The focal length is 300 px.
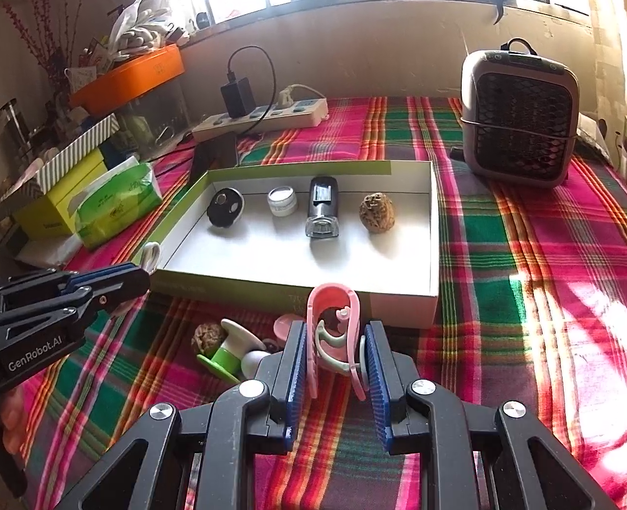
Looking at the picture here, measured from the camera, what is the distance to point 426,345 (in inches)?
6.60

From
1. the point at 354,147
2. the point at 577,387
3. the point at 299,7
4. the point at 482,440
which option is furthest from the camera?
the point at 299,7

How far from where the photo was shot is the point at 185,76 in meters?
0.585

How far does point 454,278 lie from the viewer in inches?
7.76

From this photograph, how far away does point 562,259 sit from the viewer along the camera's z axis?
0.591 ft

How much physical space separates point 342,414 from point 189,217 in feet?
0.804

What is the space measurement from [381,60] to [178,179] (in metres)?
0.425

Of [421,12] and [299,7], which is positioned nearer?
[421,12]

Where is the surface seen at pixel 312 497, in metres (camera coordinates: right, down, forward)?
(-0.003, 0.125, 0.119)

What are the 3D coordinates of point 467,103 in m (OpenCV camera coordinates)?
(0.142, -0.142, 0.230)

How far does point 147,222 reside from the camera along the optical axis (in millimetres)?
348

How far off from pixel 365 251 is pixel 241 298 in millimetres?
100

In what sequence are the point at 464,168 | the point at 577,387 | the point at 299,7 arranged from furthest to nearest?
the point at 299,7 → the point at 464,168 → the point at 577,387

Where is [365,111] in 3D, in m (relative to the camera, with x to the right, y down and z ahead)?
(0.085, -0.242, 0.462)

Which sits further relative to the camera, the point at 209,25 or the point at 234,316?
the point at 209,25

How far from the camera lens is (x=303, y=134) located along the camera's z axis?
429 millimetres

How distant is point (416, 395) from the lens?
0.071 m

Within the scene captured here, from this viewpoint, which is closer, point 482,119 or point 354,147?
point 482,119

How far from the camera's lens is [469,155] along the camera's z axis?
261mm

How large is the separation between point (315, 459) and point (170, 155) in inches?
22.03

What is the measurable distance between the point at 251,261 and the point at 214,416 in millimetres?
192

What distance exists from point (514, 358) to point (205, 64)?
0.749m

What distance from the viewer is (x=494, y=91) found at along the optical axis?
20.1cm
